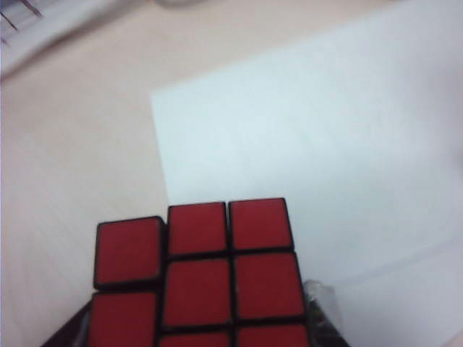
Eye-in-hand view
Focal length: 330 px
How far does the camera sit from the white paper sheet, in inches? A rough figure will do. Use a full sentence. The photo places the white paper sheet at a depth of 8 in.
